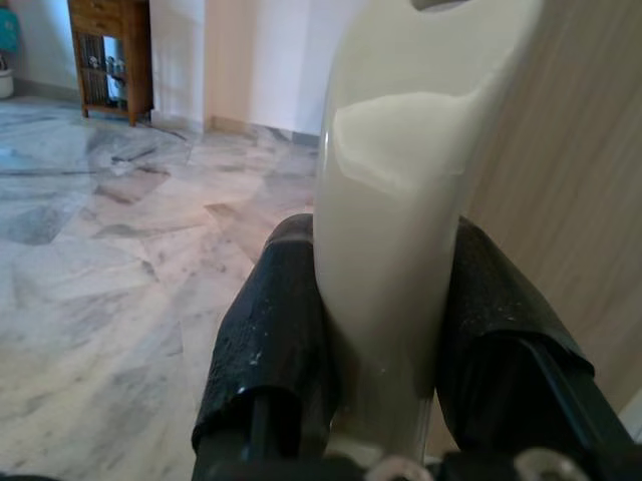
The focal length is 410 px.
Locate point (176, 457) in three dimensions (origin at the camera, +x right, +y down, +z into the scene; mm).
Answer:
(-288, 441, 799)

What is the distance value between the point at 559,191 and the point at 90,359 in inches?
40.25

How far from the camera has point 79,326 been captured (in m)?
1.04

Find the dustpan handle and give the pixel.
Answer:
[386,251]

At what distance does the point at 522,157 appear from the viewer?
1.833 ft

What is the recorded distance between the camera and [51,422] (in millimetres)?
822

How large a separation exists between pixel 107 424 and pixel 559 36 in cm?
101.8

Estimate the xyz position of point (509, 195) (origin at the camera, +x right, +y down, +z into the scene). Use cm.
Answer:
(26.9, -5.5, 58.7)

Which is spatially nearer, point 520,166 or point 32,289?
point 520,166

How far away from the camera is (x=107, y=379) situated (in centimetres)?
91.8

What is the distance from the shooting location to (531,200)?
1.915ft

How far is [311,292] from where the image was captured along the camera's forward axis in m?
0.07

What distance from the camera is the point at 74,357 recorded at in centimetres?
95.4

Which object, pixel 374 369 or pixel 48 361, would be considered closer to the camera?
pixel 374 369

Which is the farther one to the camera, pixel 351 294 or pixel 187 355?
pixel 187 355

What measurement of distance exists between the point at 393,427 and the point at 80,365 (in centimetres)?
107.5

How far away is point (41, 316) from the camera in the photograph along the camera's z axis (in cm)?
104.9

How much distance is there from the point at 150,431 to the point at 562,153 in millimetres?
895
